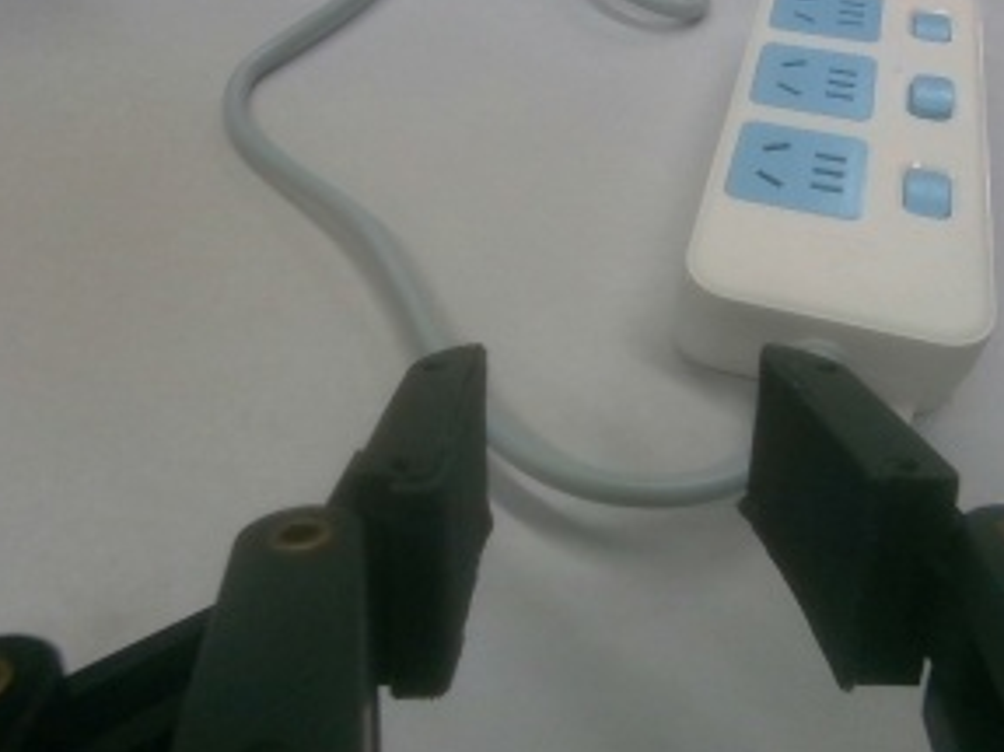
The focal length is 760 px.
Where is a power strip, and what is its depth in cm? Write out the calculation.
Pixel: (841, 239)
Endpoints: (717, 148), (989, 215)
Span in the image = sqrt((989 - 717)^2 + (215 - 148)^2) = 280 px
True span: about 7.0 cm
Distance from the camera = focal length * true span / span in the image = 760 * 7.0 / 280 = 19.0 cm
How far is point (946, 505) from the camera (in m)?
0.07
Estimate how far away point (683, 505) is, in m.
0.17
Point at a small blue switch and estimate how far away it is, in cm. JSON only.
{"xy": [925, 187], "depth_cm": 19.4}
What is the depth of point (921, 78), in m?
0.22
